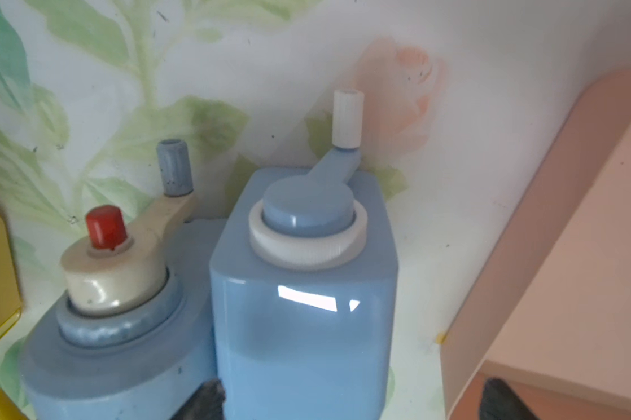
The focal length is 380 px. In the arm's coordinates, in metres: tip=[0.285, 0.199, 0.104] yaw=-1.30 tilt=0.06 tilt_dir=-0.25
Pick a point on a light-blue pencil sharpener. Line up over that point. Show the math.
Light-blue pencil sharpener: at (303, 257)
Where the gripper would land: (353, 348)
Error right in the image: about -0.013 m
Error up in the image: about 0.024 m
Image right, in the arm's axes = (cos(yaw), sin(yaw)) = (cos(-1.30), sin(-1.30)) = (0.267, -0.964)
Image up, in the arm's axes = (-sin(yaw), cos(yaw)) = (0.964, 0.267)
Move = error right * image right + error up * image up = -0.013 * (0.267, -0.964) + 0.024 * (0.964, 0.267) = (0.020, 0.019) m
New position = tip + move = (0.285, 0.199) + (0.020, 0.019) = (0.305, 0.218) m
Distance to move = sqrt(0.020^2 + 0.019^2) = 0.028 m
Lined up before moving (within 0.02 m)? 0.028 >= 0.02, so no
